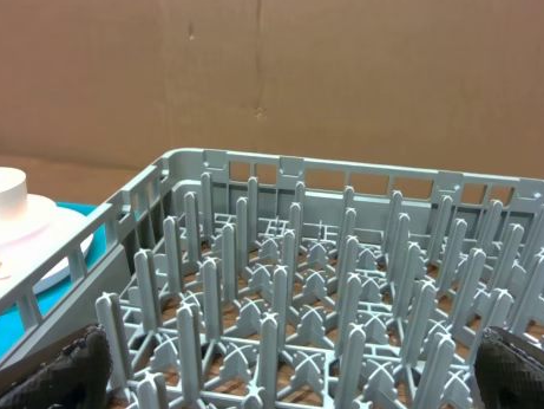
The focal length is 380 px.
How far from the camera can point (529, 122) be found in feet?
1.688

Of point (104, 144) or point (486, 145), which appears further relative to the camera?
point (104, 144)

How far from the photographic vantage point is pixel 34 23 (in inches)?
24.10

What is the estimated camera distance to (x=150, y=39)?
1.903 ft

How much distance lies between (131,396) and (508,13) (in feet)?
1.906

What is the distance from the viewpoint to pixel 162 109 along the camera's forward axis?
2.049ft

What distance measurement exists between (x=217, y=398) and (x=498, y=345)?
0.225 m

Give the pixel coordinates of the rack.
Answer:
(308, 171)

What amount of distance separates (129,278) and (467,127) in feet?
1.584

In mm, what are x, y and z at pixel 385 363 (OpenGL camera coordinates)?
(89, -125, -296)

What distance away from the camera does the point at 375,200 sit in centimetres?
46.4

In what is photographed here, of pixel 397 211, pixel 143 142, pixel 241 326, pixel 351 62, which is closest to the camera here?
pixel 241 326

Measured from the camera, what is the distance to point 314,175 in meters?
0.551

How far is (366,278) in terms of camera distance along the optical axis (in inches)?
15.74

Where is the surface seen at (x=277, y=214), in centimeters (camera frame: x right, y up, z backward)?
(0.9, -1.3, -49.7)

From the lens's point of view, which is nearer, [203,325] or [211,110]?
[203,325]

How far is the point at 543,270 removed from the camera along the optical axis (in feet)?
0.997

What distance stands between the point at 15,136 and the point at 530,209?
2.711 ft
